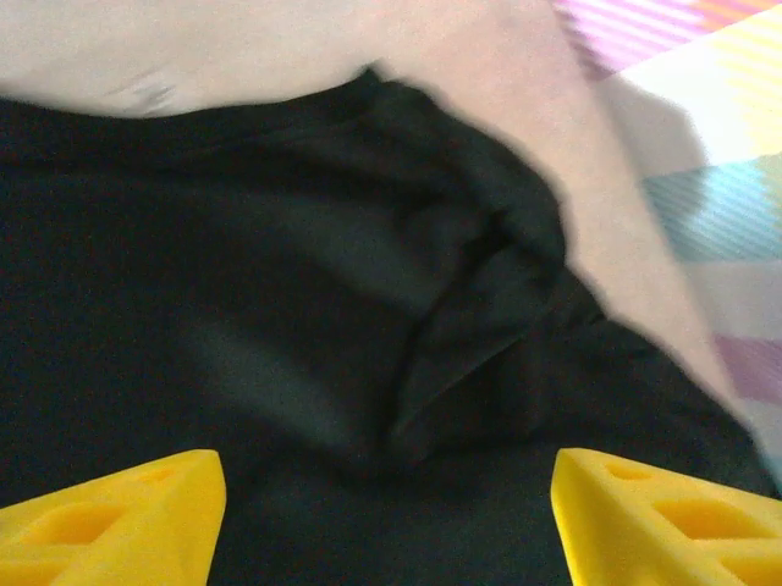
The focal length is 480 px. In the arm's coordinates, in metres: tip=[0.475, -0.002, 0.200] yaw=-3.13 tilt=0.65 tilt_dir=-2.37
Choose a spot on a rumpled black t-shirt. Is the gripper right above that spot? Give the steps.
Rumpled black t-shirt: pixel (244, 305)
Spot straight below the gripper: (223, 359)
Error right in the image ≈ 0.010 m
Error up in the image ≈ 0.026 m
Image right, in the arm's axes = (cos(yaw), sin(yaw)) = (cos(-3.13), sin(-3.13)) = (-1.000, -0.012)
Image up, in the arm's axes = (-sin(yaw), cos(yaw)) = (0.012, -1.000)
Move = error right × image right + error up × image up = 0.010 × (-1.000, -0.012) + 0.026 × (0.012, -1.000) = (-0.010, -0.026) m
New position = tip + move = (0.475, -0.002) + (-0.010, -0.026) = (0.465, -0.028) m
Distance to move = √((-0.010)² + (-0.026)²) = 0.028 m
Lined up (within 0.02 m)? 0.028 ≥ 0.02, so no
